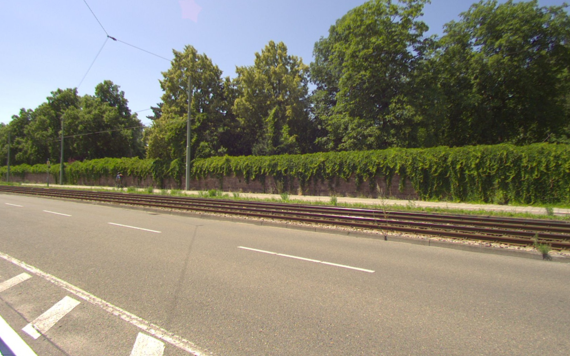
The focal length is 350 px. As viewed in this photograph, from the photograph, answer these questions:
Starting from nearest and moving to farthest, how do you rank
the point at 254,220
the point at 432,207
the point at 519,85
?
the point at 254,220 → the point at 432,207 → the point at 519,85

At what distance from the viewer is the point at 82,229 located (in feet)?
32.5

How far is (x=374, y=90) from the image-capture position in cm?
2387

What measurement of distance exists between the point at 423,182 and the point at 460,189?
1876 millimetres

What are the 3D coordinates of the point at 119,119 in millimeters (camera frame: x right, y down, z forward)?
(-26016, -8919, 53731)

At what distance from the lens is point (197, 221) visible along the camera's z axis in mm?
12167

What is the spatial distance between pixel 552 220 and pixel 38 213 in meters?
19.5

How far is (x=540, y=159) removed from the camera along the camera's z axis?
16.7 meters

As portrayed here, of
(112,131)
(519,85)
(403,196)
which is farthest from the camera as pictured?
(112,131)

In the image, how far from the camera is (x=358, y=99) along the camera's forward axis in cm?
2425

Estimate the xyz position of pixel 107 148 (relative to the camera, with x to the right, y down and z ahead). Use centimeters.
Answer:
(-2871, -464, 5539)

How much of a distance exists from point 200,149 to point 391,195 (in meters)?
19.2

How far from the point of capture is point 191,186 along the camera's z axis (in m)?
33.1

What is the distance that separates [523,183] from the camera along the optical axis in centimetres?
1723

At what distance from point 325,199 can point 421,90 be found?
10162mm

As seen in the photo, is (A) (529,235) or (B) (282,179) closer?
(A) (529,235)

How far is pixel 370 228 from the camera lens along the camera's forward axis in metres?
10.6

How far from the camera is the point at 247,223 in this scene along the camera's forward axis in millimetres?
11390

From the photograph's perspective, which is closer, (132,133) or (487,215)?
(487,215)

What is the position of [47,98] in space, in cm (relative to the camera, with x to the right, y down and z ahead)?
(-4207, -1362, 5995)

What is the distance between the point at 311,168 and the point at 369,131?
14.8 ft

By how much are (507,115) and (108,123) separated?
165 feet
